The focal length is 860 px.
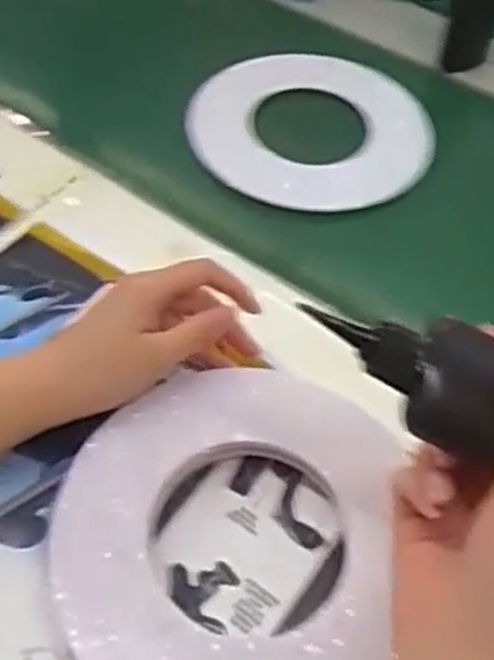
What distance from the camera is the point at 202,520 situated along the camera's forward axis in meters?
0.495

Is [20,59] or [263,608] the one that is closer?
[263,608]

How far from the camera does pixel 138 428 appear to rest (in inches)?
19.24

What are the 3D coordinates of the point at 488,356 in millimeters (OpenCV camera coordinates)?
(107, 11, 389)

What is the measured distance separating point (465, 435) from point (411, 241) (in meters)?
0.292

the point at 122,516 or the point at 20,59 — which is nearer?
the point at 122,516

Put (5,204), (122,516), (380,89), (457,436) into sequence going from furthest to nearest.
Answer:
(380,89)
(5,204)
(122,516)
(457,436)

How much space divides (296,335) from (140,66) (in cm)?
42.4

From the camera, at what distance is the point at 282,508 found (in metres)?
0.501

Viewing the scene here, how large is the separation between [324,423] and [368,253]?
0.676 feet

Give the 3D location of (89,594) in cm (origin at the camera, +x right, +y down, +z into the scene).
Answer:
(-7.6, 12.6, 44.5)

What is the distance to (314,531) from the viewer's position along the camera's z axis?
49.4 cm

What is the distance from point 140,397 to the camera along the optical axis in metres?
0.502

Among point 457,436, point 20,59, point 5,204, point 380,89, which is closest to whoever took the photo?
point 457,436

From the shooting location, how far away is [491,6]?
27.67 inches

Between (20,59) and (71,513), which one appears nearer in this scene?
(71,513)

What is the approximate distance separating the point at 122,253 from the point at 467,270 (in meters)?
0.260

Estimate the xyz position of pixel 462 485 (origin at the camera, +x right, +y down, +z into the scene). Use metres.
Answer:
(0.093, 0.066, 0.388)

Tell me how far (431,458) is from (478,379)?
4.0cm

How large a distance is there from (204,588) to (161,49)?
58.7 cm

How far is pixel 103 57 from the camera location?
2.903 ft

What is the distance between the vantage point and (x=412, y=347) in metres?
0.372

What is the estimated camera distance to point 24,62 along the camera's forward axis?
89.5 centimetres
